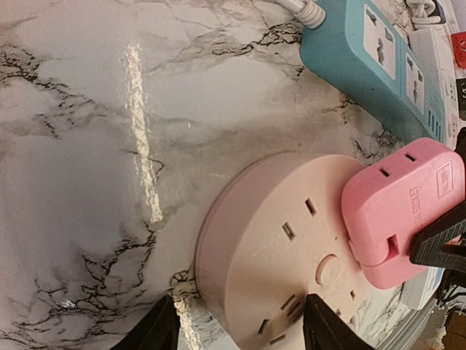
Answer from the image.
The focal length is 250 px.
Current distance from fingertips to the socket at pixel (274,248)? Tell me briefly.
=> Straight-line range from the fingertips to the socket at pixel (274,248): 34 mm.
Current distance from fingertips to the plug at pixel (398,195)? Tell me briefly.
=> Straight-line range from the fingertips to the plug at pixel (398,195): 76 mm.
